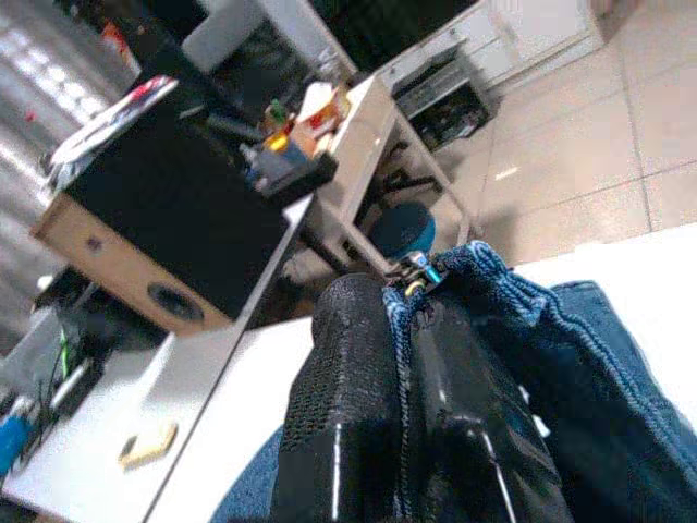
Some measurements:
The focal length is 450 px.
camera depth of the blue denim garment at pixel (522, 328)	84 millimetres
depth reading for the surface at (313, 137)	1143 millimetres
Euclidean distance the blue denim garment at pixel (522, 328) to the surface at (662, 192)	1367 millimetres
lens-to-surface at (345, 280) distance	84 millimetres
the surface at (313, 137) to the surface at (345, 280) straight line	1114 millimetres
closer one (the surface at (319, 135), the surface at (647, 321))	The surface at (647, 321)
